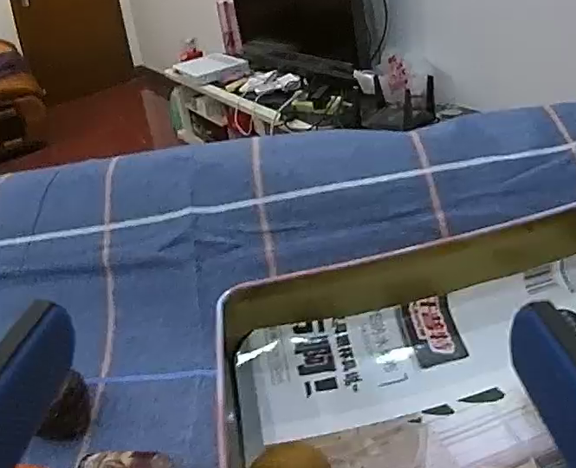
[request] quick q: point column 45, row 28 under 8.1 meters from the cam?
[reply] Yes
[request] Point column 129, row 238 is how far from point column 31, row 90? Round it.
[reply] It's about 3.1 meters.
[request] Need depth of point column 232, row 94 from the camera. Round it.
[reply] 1.8 meters, roughly.
[request] How far away from the viewer does point column 31, row 90 sit? Round it.
[reply] About 2.9 meters.
[request] Who's closer to the camera, point column 129, row 238 or point column 214, row 120?
[reply] Point column 129, row 238 is closer.
